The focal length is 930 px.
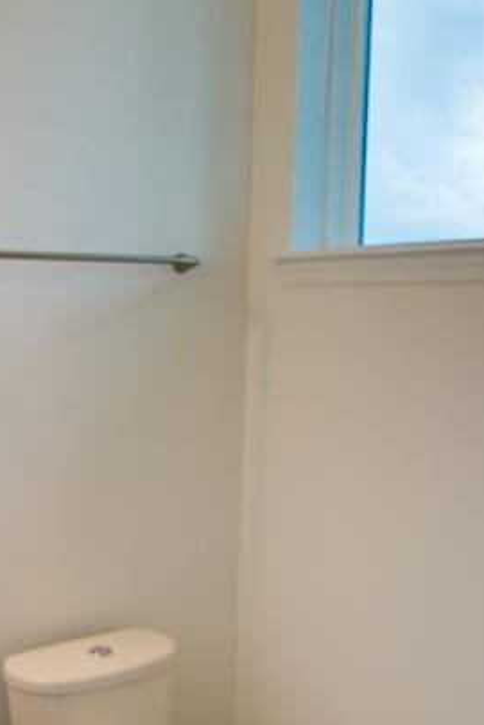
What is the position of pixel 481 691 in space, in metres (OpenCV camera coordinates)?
(0.41, 0.58, 1.64)

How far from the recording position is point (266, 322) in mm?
2050

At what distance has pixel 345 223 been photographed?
195 centimetres

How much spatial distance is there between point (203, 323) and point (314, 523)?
0.49 metres

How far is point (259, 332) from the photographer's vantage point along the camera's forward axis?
6.79ft

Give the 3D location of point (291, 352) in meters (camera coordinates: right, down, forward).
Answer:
(0.10, -0.02, 1.99)

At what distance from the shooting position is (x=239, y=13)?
2.03 metres

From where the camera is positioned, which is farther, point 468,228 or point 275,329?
point 275,329

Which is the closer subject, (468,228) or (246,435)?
(468,228)

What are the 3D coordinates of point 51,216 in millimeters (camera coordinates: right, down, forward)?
(-369, -278, 1771)

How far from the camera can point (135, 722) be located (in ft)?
5.71

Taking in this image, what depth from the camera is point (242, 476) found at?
2116 mm

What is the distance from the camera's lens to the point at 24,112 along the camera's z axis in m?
1.72

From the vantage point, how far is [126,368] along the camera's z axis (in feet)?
6.24

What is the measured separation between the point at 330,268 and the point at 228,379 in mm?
353

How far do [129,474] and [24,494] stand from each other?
246mm

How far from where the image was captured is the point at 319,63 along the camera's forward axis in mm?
1954

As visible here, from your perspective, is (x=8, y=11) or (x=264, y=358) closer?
(x=8, y=11)

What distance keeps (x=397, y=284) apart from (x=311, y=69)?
0.52 m

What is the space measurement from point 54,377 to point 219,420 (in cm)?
43

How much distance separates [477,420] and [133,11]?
1.03 m
